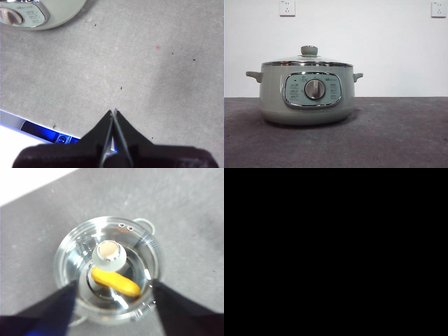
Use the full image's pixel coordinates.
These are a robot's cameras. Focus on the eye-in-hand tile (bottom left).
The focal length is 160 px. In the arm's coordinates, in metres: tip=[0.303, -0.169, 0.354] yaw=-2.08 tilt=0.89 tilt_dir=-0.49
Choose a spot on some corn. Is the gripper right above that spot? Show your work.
Corn: pixel (115, 282)
Where the gripper would land: (119, 330)
Gap right in the picture ≈ -0.006 m
Gap up in the picture ≈ 0.093 m
Picture right, in the arm's axes = (cos(yaw), sin(yaw)) = (cos(-2.08), sin(-2.08)) = (-0.487, -0.873)
Picture up, in the arm's axes = (-sin(yaw), cos(yaw)) = (0.873, -0.487)
Move = gap right × picture right + gap up × picture up = -0.006 × (-0.487, -0.873) + 0.093 × (0.873, -0.487) = (0.084, -0.040) m
Goal = tip + move = (0.303, -0.169) + (0.084, -0.040) = (0.387, -0.209) m
Distance to move = √(0.084² + (-0.040)²) = 0.093 m
Lined up (within 0.02 m)? 0.093 ≥ 0.02, so no
